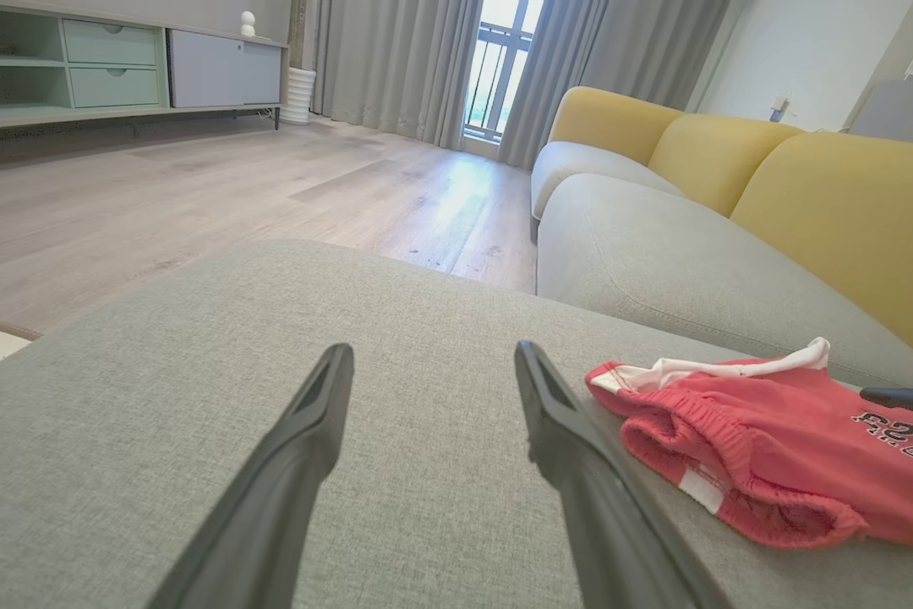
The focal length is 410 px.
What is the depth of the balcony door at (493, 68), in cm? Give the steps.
Real size ≈ 42.6 cm
Edges: (470, 63), (522, 74)
Size in pixels = √((522 - 470)² + (74 - 63)²) = 53 px
Depth = focal length × real size / size in pixels = 410 × 42.6 / 53 = 329.5 cm
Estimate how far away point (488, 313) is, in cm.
35.7
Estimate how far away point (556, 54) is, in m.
3.04
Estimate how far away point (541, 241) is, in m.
1.32
